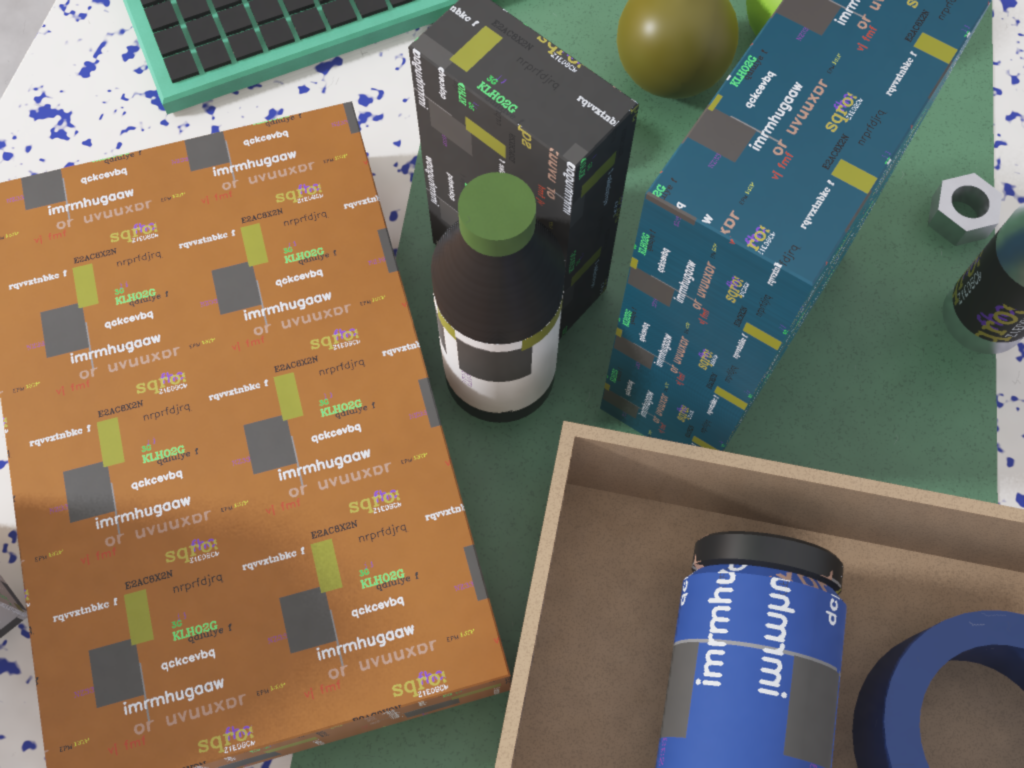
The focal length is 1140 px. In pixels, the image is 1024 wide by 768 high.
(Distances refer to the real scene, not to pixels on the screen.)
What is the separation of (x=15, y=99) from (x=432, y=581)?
387mm

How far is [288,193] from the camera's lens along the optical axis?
0.570 meters

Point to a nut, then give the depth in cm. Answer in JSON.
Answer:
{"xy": [968, 195], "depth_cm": 62.2}

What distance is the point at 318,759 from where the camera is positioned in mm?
521

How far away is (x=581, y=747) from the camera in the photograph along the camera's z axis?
1.706ft

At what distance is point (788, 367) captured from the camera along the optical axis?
0.593m

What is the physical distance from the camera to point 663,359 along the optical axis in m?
0.489

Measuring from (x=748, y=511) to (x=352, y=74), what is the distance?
0.337 metres

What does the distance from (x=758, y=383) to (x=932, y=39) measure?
0.467 feet

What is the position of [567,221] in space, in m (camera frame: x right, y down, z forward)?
(0.024, -0.069, 0.483)

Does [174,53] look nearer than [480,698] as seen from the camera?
No

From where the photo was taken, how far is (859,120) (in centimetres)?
39.8

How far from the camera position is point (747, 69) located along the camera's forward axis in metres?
0.406

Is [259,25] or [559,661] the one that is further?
[259,25]

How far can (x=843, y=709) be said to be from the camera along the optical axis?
52.6 centimetres

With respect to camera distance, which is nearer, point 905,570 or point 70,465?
point 70,465

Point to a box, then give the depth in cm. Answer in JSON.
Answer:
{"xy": [524, 132], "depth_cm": 45.0}

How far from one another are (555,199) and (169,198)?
0.211 m

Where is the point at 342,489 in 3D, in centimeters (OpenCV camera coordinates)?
(-7.6, 4.8, 51.3)
